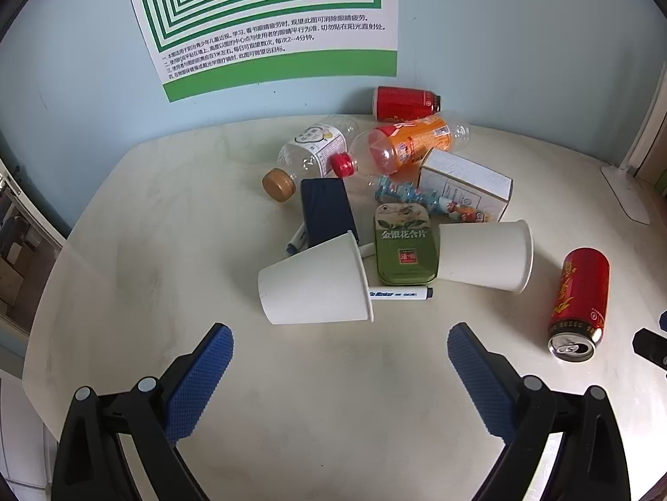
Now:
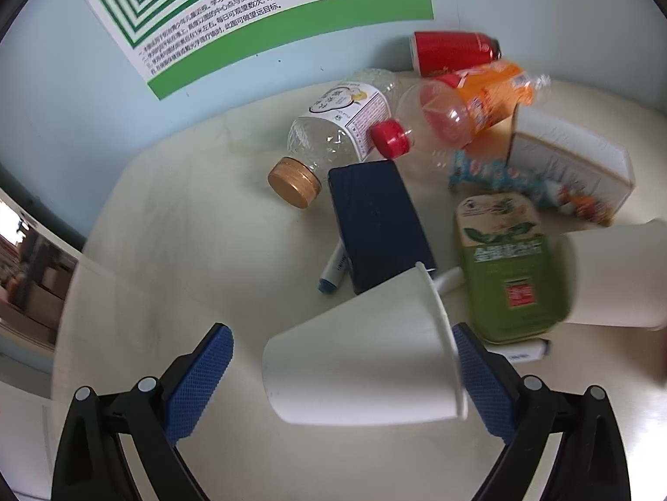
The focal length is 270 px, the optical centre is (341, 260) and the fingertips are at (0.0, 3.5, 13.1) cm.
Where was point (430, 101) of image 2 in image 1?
[375, 142]
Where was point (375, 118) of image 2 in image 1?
[335, 151]
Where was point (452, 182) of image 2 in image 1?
[377, 195]
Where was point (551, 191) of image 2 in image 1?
[442, 204]
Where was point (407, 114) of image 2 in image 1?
[357, 150]
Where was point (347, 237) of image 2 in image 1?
[308, 221]
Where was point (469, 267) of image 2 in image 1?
[378, 241]
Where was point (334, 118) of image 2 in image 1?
[309, 148]
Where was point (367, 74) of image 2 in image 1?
[336, 118]
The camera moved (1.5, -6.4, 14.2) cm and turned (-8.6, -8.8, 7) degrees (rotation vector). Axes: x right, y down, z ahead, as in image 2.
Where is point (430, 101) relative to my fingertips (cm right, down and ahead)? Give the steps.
In image 1: (375, 142)
Lens distortion: too large to triangulate
Estimated depth ≈ 16.8 cm
Right of the camera ≈ 6.7 cm
Down from the camera ≈ -11.8 cm
Offset = (right, down, depth) - fingertips = (6.7, -11.8, 16.8) - (0.0, 3.5, 13.1) = (6.7, -15.3, 3.7) cm
Between the fingers? no
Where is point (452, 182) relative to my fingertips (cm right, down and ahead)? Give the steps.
In image 1: (377, 195)
Lens distortion: too large to triangulate
Estimated depth ≈ 17.3 cm
Right of the camera ≈ 7.8 cm
Down from the camera ≈ -5.5 cm
Offset = (right, down, depth) - fingertips = (7.8, -5.5, 17.3) - (0.0, 3.5, 13.1) = (7.8, -9.0, 4.2) cm
Between the fingers? no
